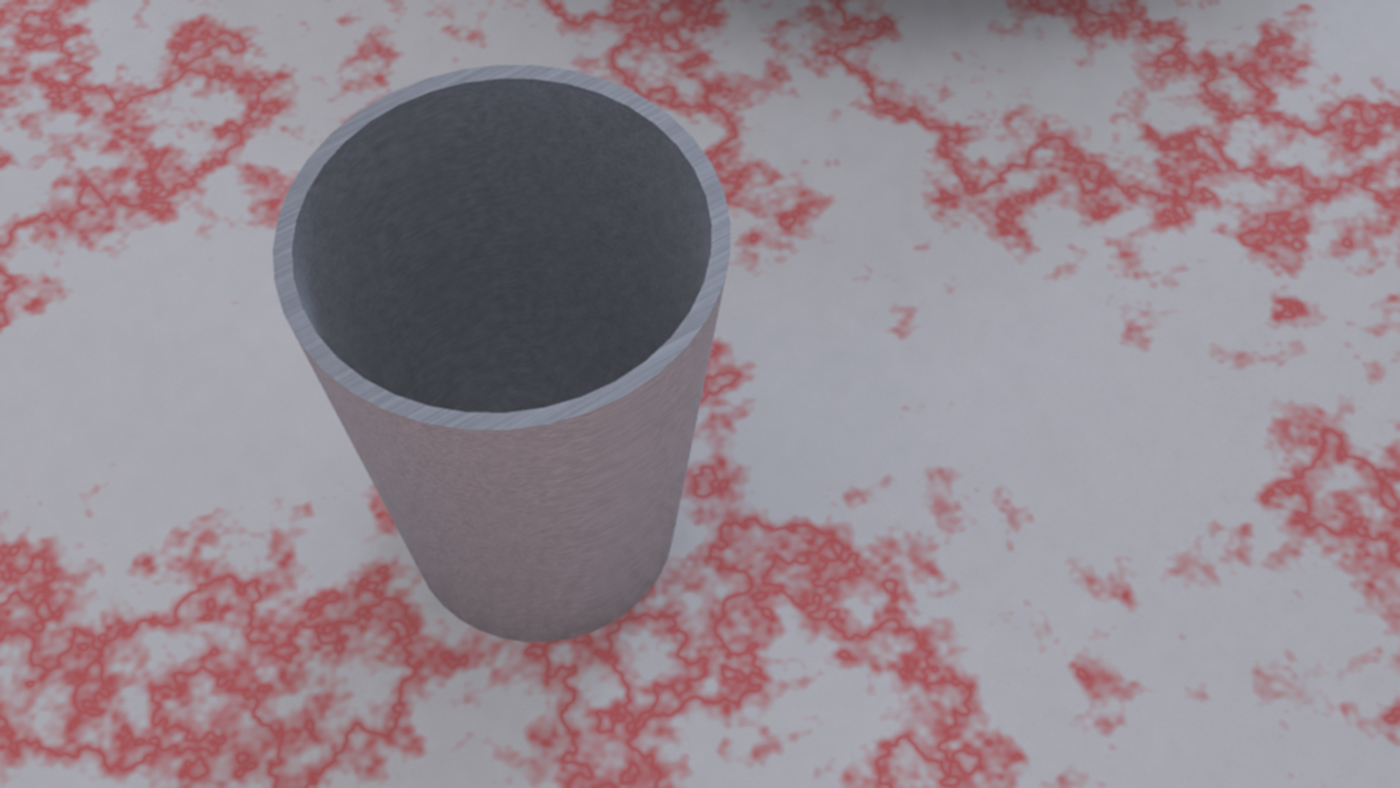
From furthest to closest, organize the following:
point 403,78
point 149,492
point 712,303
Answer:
point 403,78
point 149,492
point 712,303

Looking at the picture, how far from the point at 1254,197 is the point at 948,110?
6.8cm

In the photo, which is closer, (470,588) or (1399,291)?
(470,588)

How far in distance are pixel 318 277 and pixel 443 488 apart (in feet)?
0.136

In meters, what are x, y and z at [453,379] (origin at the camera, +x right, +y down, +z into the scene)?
(-0.047, -0.003, 0.406)

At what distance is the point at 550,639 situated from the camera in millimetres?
400

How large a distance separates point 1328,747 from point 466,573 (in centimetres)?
15.8

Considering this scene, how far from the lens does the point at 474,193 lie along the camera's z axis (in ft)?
1.232

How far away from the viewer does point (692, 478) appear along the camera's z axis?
1.380 feet

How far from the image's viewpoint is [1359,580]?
1.335ft

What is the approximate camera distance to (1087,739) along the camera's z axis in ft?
1.278

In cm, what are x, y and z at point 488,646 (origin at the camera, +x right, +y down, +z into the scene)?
(-3.9, 4.7, 40.1)

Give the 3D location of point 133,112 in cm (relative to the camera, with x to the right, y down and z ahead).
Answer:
(-12.5, -6.2, 47.4)

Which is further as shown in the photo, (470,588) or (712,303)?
(470,588)

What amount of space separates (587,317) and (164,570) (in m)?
0.095

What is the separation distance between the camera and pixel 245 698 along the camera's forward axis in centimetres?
39.6

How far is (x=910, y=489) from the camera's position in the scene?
419 mm

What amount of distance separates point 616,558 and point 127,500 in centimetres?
10.6

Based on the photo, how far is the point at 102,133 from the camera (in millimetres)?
470

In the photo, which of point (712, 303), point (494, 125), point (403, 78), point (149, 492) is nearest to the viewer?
point (712, 303)

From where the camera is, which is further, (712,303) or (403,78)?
(403,78)

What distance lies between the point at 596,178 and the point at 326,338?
55 mm

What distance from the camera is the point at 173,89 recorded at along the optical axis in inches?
18.78
